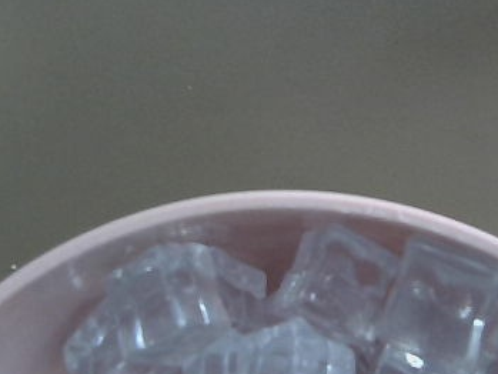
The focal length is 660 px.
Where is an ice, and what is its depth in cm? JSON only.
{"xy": [445, 291], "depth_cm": 14.9}
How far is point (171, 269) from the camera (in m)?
0.159
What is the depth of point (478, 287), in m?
0.146
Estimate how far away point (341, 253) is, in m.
0.156
